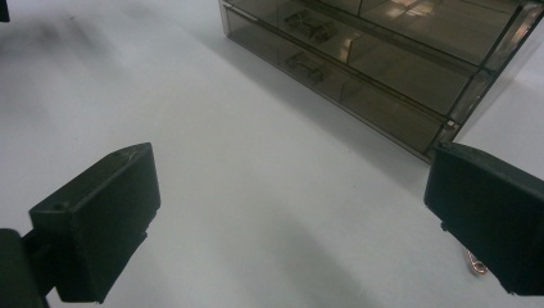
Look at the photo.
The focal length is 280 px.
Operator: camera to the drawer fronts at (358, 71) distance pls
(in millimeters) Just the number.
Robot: 187
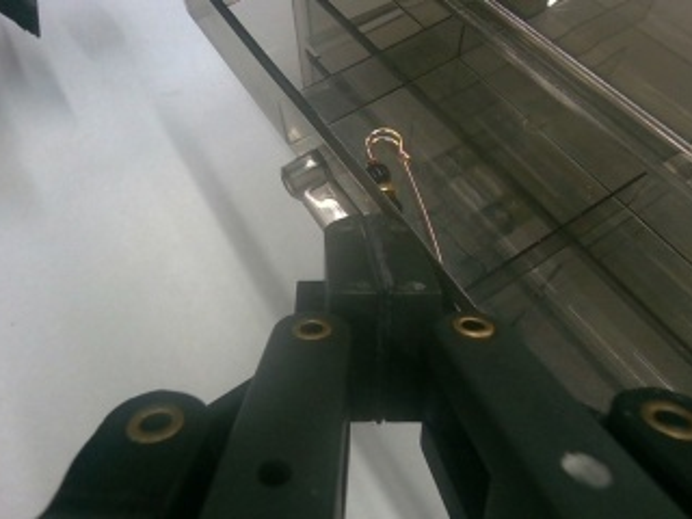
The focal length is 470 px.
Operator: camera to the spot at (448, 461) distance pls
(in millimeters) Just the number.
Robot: 71
